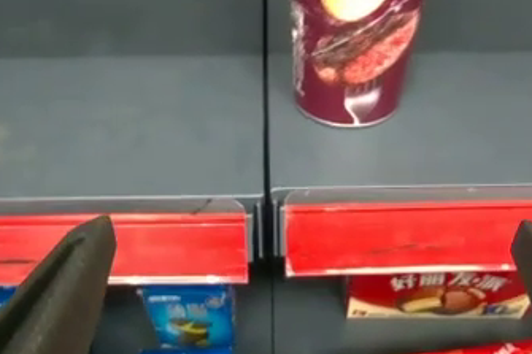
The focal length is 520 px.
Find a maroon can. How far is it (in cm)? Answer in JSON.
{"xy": [354, 2], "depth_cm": 26.0}
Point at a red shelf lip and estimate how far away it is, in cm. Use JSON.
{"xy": [178, 248], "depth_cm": 28.8}
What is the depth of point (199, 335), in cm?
66.4
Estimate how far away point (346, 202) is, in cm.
28.6
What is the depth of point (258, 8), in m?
0.41
